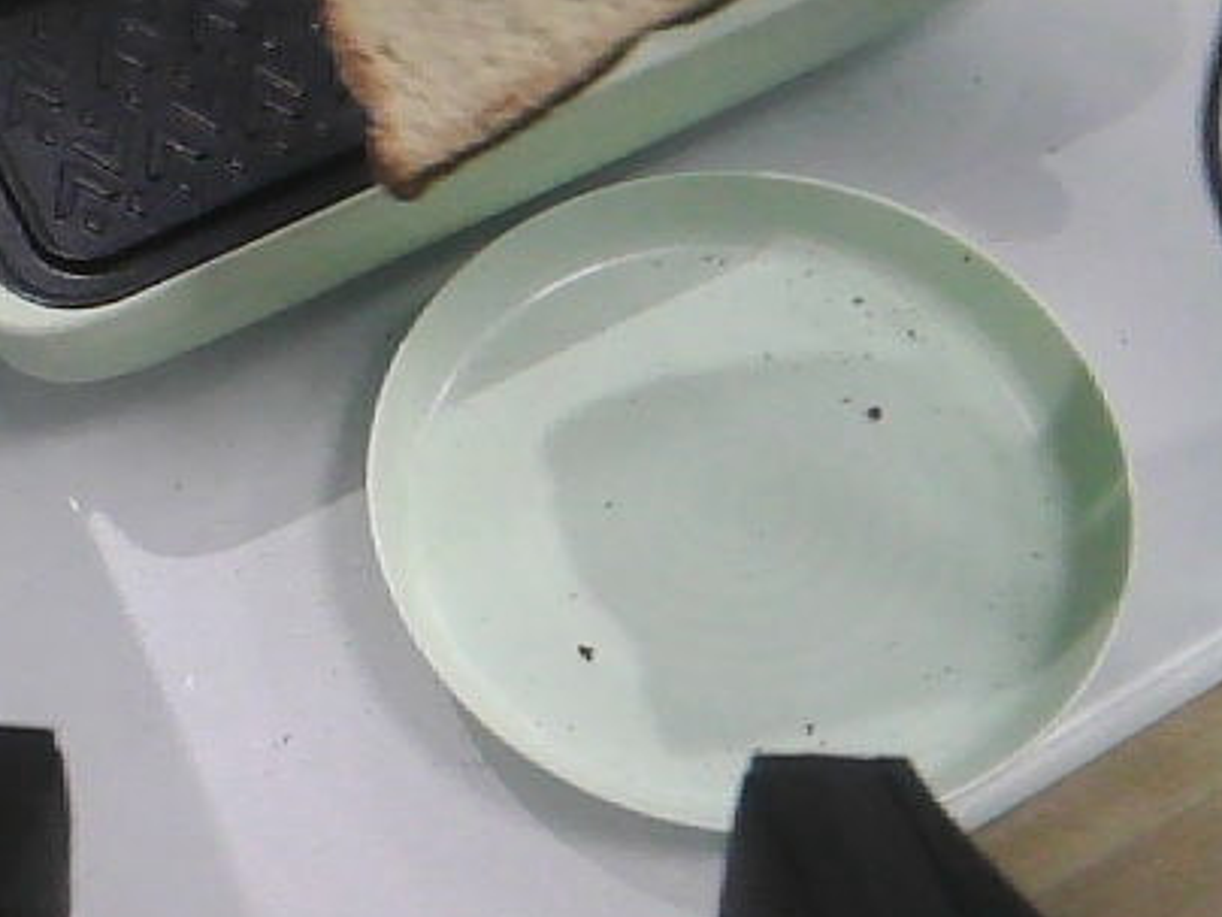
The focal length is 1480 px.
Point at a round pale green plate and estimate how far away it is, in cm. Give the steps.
Pixel: (742, 470)
Endpoints: (378, 547), (1118, 441)
Apparent size = sqrt((1118 - 378)^2 + (547 - 441)^2) = 748 px
Physical size: about 18.4 cm
Depth = focal length * physical size / apparent size = 1480 * 18.4 / 748 = 36.4 cm
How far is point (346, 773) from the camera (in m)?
0.36
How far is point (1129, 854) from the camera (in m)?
1.14
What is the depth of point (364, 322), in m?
0.42
